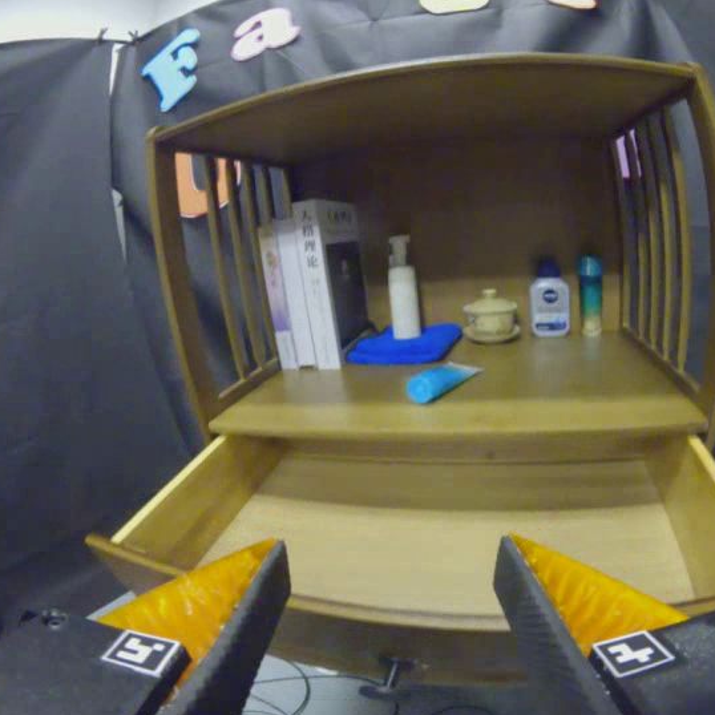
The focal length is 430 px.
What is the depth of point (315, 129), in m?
0.462
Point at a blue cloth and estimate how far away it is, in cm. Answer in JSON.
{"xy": [374, 348], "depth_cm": 61.9}
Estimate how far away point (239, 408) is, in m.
0.488
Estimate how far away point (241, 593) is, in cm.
9.9
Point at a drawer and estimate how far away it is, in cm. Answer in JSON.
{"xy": [392, 521], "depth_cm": 43.3}
